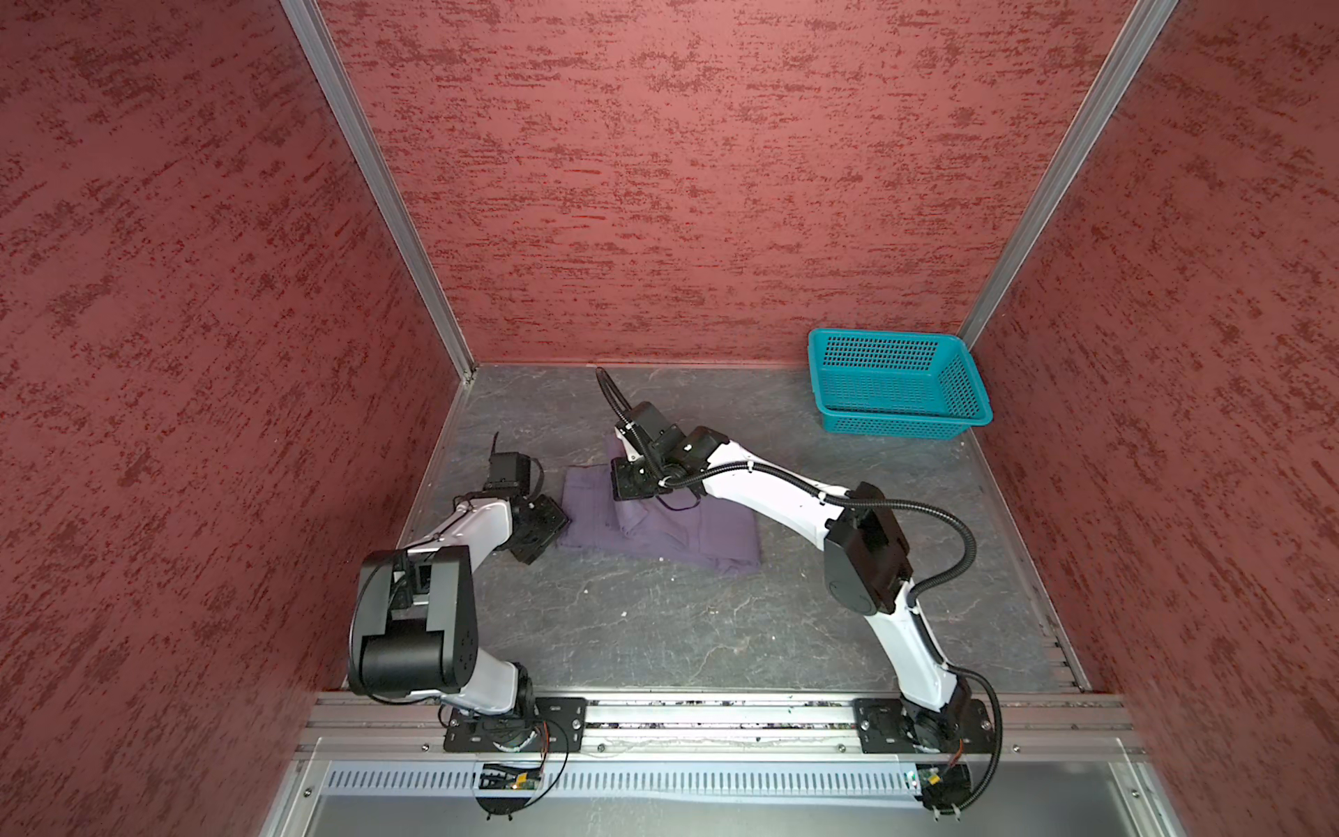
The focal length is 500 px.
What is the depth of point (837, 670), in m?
0.81
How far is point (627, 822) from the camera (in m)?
0.68
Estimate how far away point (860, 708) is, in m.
0.77
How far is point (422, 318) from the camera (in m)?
1.08
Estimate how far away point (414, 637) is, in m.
0.45
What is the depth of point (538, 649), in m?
0.83
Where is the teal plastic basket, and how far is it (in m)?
(865, 382), 1.209 m
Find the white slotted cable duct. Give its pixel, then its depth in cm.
(336, 783), 71.0 cm
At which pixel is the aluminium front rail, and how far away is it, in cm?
(413, 727), 76.7 cm
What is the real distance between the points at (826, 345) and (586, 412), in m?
0.58
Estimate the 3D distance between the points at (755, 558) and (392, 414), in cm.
74.4
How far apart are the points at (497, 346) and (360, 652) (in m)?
0.89
